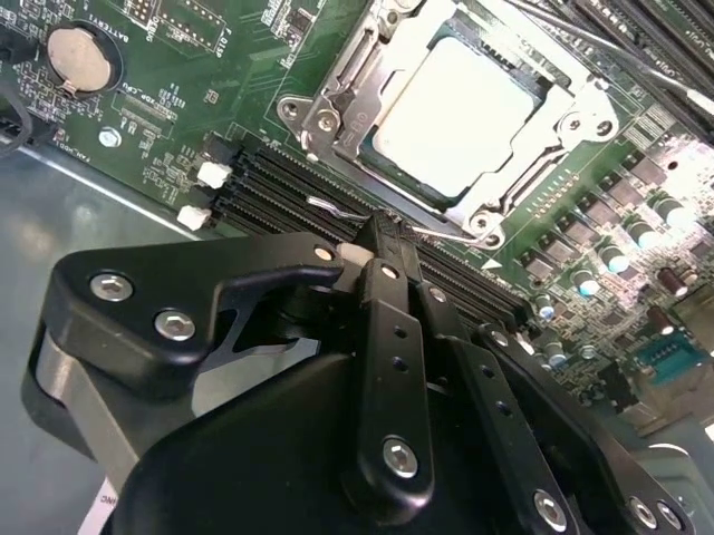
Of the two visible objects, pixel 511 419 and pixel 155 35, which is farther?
pixel 155 35

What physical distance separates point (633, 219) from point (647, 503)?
0.123 m

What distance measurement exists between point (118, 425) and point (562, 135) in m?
0.152

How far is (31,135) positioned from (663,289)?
10.12 inches

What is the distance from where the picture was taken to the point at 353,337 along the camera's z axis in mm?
95

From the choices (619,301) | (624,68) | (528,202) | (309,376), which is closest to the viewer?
(309,376)

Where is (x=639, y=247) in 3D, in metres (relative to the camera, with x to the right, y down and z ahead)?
(0.116, -0.007, 0.179)

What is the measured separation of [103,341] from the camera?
0.214ft

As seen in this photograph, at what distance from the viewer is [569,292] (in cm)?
19.5

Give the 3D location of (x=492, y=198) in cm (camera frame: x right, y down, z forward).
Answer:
(5.2, -2.5, 16.8)

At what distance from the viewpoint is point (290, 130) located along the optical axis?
159 millimetres

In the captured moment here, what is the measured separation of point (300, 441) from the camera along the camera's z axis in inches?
2.60

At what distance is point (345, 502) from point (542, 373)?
6.9cm

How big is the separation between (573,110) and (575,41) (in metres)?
0.021

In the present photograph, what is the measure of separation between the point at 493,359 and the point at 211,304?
0.207ft

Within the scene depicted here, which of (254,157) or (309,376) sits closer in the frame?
(309,376)

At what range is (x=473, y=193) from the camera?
0.531 feet

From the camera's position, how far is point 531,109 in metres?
0.143

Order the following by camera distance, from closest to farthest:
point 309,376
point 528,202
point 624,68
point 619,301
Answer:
point 309,376 → point 624,68 → point 528,202 → point 619,301

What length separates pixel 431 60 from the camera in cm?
13.6

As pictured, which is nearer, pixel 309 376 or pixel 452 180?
pixel 309 376

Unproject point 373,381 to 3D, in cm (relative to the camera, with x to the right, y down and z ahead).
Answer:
(0.3, 2.0, 7.5)

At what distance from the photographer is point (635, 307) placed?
19.7 centimetres
